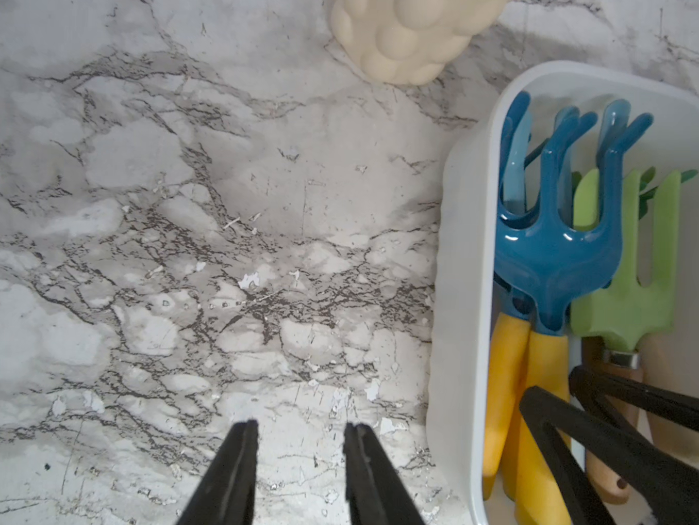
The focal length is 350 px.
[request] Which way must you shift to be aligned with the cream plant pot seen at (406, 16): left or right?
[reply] right
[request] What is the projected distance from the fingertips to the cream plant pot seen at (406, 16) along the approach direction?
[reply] 5.5 inches
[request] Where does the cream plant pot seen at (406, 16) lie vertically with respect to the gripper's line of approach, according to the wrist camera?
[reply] up 4.1 inches
